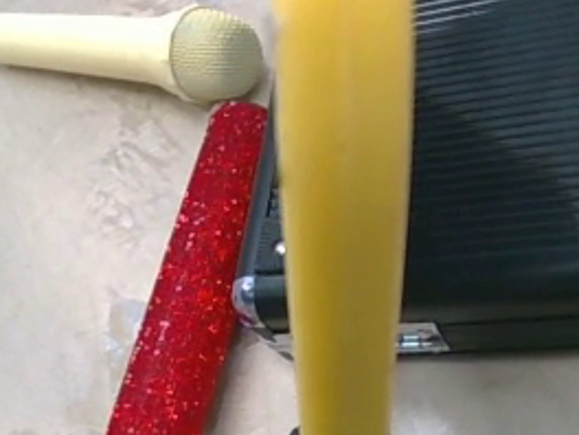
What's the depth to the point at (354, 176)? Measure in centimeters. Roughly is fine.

Around 6 cm.

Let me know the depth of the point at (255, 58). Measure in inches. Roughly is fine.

Around 18 in.

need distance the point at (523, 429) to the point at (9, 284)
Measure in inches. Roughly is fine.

Around 12 in.

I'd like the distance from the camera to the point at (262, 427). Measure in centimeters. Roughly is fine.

Around 37 cm.

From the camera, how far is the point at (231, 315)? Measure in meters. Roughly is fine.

Around 0.38 m.

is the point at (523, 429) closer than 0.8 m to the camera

Yes.

